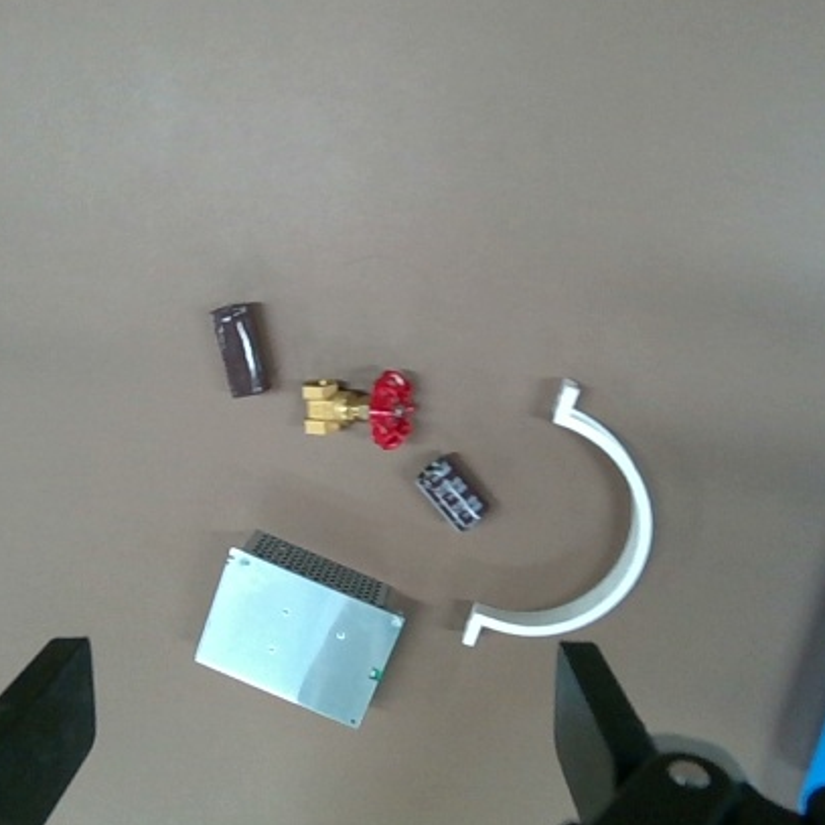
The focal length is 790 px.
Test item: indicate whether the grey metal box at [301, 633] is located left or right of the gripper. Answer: left
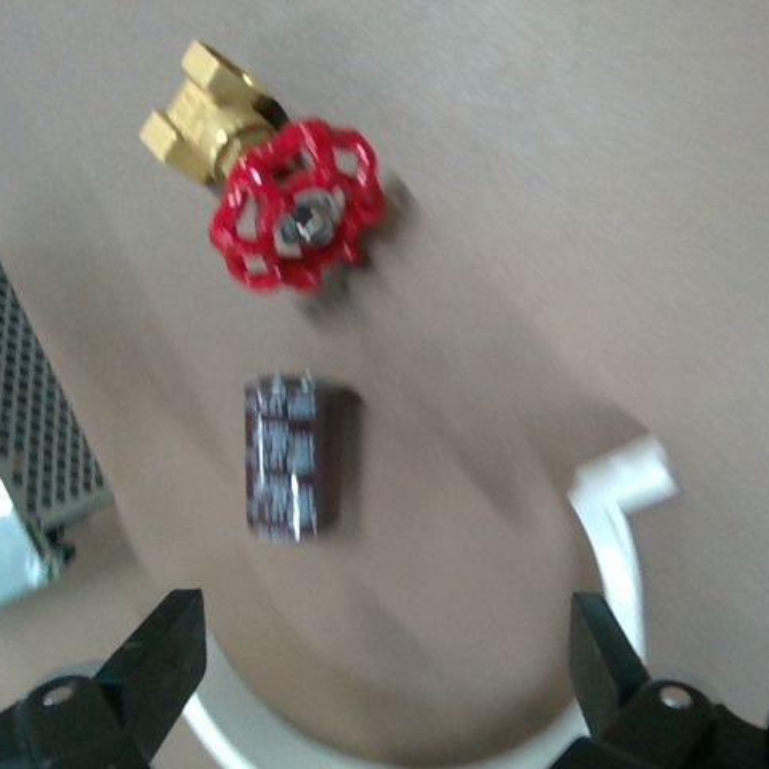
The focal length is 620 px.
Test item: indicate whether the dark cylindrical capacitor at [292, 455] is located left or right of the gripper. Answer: left
